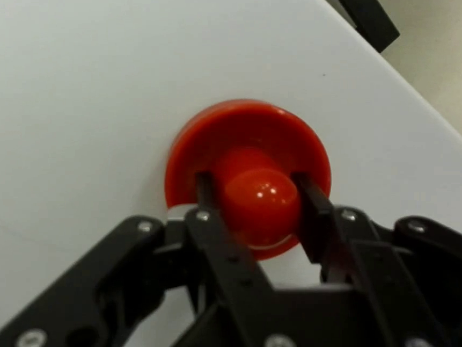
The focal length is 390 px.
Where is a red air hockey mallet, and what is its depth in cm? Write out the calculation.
Pixel: (247, 142)
Opposite edges: (180, 131), (300, 201)
Apparent size = √((300 - 180)² + (201 - 131)²) = 139 px
Actual size ≈ 6.0 cm
Depth = focal length · actual size / apparent size = 390 · 6.0 / 139 = 16.8 cm
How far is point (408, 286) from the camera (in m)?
0.09
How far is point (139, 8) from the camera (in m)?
0.17
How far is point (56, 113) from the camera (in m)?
0.18
